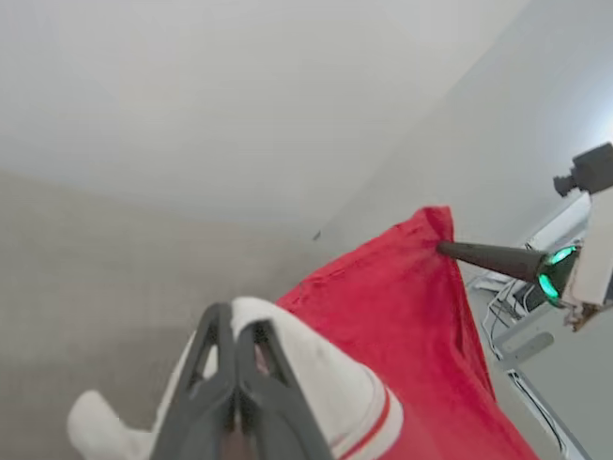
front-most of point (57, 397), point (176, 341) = point (57, 397)
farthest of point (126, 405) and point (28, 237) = point (28, 237)
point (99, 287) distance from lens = 11 in
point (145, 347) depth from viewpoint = 10 in
